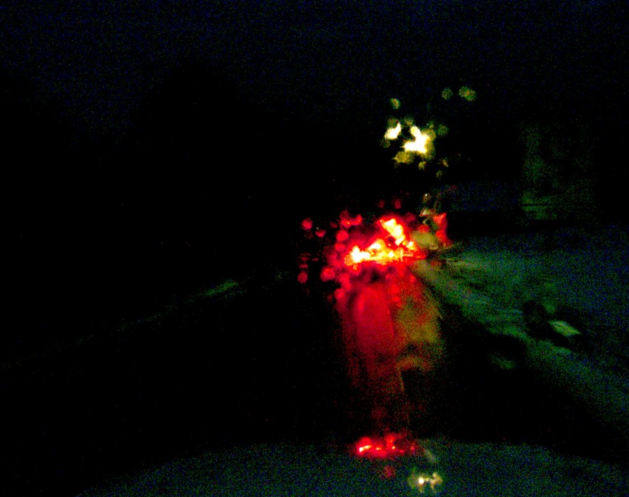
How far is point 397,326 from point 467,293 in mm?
5468

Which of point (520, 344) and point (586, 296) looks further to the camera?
point (586, 296)

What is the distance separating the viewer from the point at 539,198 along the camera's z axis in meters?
7.93

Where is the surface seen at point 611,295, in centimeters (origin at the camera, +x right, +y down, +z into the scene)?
(747, 116, 1255)

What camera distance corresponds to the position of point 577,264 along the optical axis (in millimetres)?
20289

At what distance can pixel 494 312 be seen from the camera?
34.1 feet

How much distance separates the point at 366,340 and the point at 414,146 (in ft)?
64.8

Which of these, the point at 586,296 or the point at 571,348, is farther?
the point at 586,296

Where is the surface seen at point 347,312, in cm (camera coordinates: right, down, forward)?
(77, 134, 1137)

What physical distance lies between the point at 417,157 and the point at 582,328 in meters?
19.0

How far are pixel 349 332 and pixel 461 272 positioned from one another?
13.5 metres

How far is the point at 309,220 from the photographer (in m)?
74.2

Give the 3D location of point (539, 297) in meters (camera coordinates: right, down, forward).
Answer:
(5.78, 1.25, 12.97)

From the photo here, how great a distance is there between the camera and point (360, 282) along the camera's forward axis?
71.7 feet

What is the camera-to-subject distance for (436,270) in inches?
851

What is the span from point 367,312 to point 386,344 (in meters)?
3.43

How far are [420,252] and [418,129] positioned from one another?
20.3 feet

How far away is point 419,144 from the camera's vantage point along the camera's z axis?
26143 mm

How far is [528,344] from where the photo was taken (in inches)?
296

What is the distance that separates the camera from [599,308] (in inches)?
443
